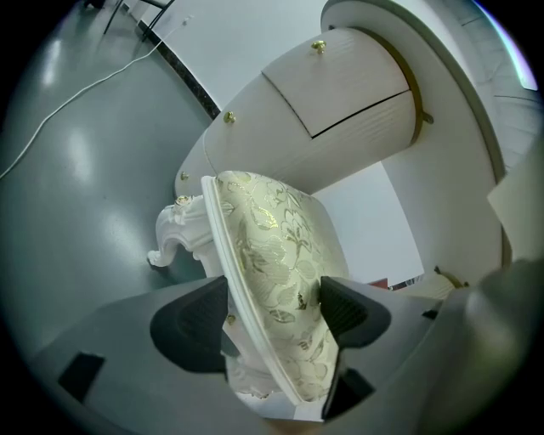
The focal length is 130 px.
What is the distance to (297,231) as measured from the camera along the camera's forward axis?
96 millimetres

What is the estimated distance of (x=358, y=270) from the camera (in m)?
0.628

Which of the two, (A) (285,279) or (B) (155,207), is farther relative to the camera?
(B) (155,207)

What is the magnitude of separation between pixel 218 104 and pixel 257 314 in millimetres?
1141

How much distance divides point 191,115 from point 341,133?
927 millimetres

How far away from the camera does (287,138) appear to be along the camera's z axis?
0.704 feet

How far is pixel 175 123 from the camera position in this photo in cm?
51.5

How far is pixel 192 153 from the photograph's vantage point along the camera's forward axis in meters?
0.301

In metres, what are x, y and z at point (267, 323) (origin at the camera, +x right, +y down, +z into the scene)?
(-0.004, 0.066, 0.066)

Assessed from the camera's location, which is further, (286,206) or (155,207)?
(155,207)

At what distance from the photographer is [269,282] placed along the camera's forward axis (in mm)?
72

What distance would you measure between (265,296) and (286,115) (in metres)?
0.266

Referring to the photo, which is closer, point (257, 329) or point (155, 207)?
point (257, 329)

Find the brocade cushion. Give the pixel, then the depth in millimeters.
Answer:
[273,254], 77 millimeters

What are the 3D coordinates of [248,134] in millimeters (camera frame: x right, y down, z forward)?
(-50, -165, 228)

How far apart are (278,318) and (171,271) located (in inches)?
17.03

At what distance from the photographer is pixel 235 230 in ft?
0.259

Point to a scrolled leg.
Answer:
(178, 228)

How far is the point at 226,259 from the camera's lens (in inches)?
2.99
